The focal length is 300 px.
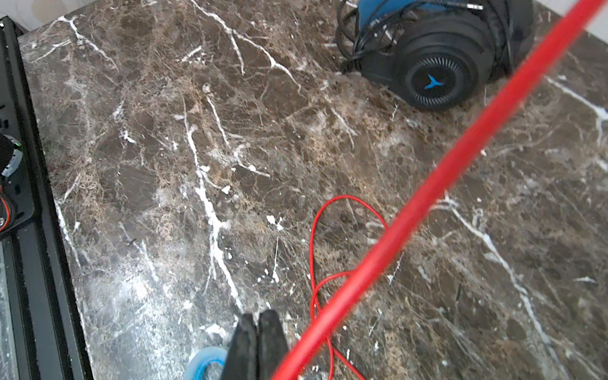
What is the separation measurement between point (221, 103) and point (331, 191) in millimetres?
184

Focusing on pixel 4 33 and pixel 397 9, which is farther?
pixel 4 33

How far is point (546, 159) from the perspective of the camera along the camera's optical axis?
37.0 centimetres

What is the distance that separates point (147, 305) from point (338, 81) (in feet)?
1.117

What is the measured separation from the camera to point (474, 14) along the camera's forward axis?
333mm

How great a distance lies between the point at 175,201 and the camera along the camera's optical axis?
33.2 centimetres

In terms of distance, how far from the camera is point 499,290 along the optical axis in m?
0.318

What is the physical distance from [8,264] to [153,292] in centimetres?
17.5

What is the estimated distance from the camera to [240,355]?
0.075 m

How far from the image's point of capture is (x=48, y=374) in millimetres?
266

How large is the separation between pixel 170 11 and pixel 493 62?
18.13 inches

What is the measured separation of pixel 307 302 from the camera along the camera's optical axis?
305 mm

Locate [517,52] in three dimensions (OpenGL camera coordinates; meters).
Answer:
(0.216, 0.135, -0.331)

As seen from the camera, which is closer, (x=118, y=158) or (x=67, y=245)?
(x=67, y=245)

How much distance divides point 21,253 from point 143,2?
1.338ft

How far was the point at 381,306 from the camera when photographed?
0.307m

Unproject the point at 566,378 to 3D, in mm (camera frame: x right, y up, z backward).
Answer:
(211, -142, -297)

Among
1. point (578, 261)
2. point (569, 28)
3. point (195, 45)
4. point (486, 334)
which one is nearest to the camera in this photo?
point (569, 28)

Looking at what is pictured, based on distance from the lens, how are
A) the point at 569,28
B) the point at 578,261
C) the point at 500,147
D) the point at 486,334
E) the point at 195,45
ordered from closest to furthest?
1. the point at 569,28
2. the point at 486,334
3. the point at 578,261
4. the point at 500,147
5. the point at 195,45

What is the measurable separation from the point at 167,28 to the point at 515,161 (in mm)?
502

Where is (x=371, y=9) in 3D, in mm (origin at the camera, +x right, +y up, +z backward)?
(87, 225, -388)

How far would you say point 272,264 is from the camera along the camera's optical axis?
314 millimetres
